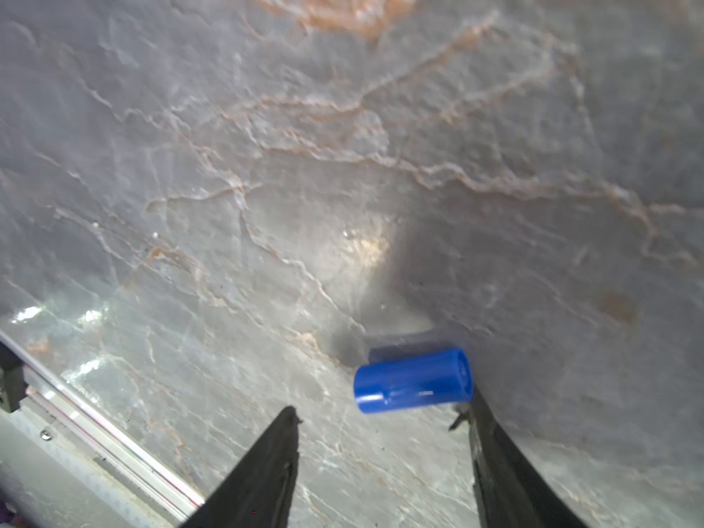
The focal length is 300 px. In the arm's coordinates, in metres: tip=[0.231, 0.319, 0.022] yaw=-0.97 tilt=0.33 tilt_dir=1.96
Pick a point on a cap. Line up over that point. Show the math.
Cap: pixel (412, 382)
Where the gripper would land: (380, 422)
Gap right in the image ≈ 0.010 m
Gap up in the image ≈ 0.018 m
Image right, in the arm's axes = (cos(yaw), sin(yaw)) = (cos(-0.97), sin(-0.97)) = (0.565, -0.825)
Image up, in the arm's axes = (-sin(yaw), cos(yaw)) = (0.825, 0.565)
Move = gap right · image right + gap up · image up = 0.010 · (0.565, -0.825) + 0.018 · (0.825, 0.565) = (0.020, 0.002) m
Target = tip + move = (0.231, 0.319) + (0.020, 0.002) = (0.251, 0.321) m
Length of the move = √(0.020² + 0.002²) = 0.02010 m
Lined up before the move (within 0.02 m)? 0.02010 ≥ 0.02, so no
